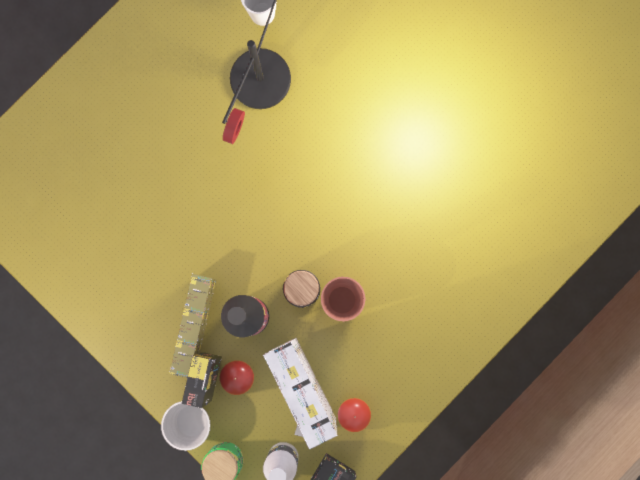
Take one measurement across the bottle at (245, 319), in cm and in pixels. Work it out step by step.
Physical span ≈ 7.2 cm
Opposite edges: (245, 295), (245, 336)
Span in pixels = 336 − 295 = 41 px
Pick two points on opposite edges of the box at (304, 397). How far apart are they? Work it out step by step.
Physical span ≈ 17.2 cm
Opposite edges: (279, 346), (326, 440)
Span in pixels = √((326 − 279)² + (440 − 346)²) = 105 px
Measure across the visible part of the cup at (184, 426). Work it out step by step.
Physical span ≈ 9.3 cm
Opposite edges: (162, 420), (208, 433)
Span in pixels = √((208 − 162)² + (433 − 420)²) = 48 px
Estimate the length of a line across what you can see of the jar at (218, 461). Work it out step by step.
Physical span ≈ 7.7 cm
Opposite edges: (203, 461), (243, 461)
Span in pixels = 243 − 203 = 40 px
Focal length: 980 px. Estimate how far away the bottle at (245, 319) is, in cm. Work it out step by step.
Distance = focal length × physical span ÷ span in pixels = 980 × 7.2 ÷ 41 = 172.1 cm
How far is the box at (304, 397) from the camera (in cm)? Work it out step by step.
Distance = focal length × physical span ÷ span in pixels = 980 × 17.2 ÷ 105 = 160.5 cm
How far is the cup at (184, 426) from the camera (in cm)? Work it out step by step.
Distance = focal length × physical span ÷ span in pixels = 980 × 9.3 ÷ 48 = 189.9 cm
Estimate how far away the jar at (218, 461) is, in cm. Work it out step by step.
Distance = focal length × physical span ÷ span in pixels = 980 × 7.7 ÷ 40 = 188.7 cm
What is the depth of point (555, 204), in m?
1.943
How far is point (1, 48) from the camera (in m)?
2.820
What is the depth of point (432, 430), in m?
2.726
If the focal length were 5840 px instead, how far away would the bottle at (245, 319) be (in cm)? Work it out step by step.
Distance = focal length × physical span ÷ span in pixels = 5840 × 7.2 ÷ 41 = 1025.6 cm
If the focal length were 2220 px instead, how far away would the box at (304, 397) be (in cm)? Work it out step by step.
Distance = focal length × physical span ÷ span in pixels = 2220 × 17.2 ÷ 105 = 363.7 cm
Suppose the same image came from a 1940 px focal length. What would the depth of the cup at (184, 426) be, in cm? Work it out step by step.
Distance = focal length × physical span ÷ span in pixels = 1940 × 9.3 ÷ 48 = 375.9 cm
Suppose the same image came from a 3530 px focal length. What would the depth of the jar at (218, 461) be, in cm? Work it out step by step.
Distance = focal length × physical span ÷ span in pixels = 3530 × 7.7 ÷ 40 = 679.5 cm
